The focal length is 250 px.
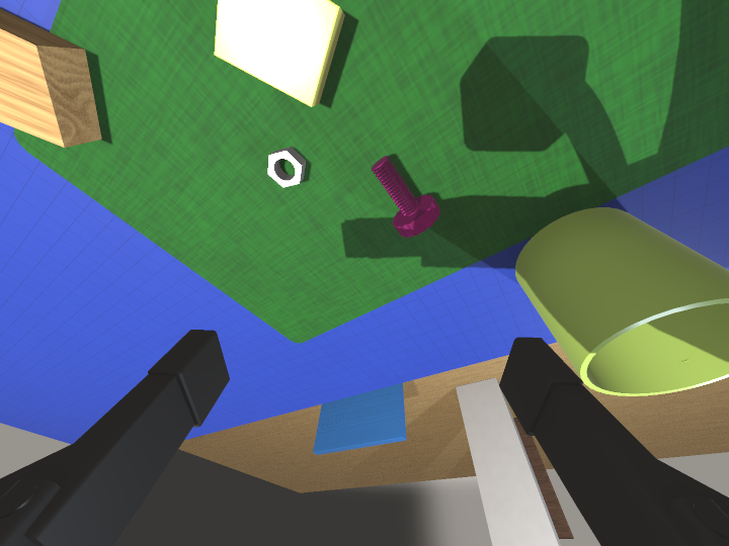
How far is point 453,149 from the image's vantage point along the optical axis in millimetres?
146

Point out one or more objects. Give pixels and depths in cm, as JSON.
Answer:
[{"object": "nut", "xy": [279, 173], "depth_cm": 15.5}, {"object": "mug", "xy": [625, 289], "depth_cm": 11.8}, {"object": "bolt", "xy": [401, 194], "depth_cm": 14.6}, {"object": "block", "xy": [280, 41], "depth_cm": 10.7}]

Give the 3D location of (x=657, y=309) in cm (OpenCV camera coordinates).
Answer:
(12.3, 1.6, 10.6)

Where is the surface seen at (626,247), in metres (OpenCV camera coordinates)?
(0.136, -0.013, 0.131)

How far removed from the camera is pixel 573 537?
5.757 ft

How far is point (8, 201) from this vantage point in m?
0.19

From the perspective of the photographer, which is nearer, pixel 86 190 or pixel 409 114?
pixel 409 114

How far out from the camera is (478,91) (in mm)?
129

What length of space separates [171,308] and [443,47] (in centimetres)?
30.1

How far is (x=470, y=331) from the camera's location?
24.7 cm

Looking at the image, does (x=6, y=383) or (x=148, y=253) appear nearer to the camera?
(x=148, y=253)

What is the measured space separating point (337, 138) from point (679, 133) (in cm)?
18.5

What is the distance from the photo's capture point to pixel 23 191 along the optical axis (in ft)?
0.59

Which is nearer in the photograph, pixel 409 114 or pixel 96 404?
pixel 409 114

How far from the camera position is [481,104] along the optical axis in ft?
0.43

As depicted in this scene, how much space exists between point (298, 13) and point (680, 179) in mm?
227

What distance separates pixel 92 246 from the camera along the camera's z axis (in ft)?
0.68

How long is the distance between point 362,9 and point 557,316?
186 mm
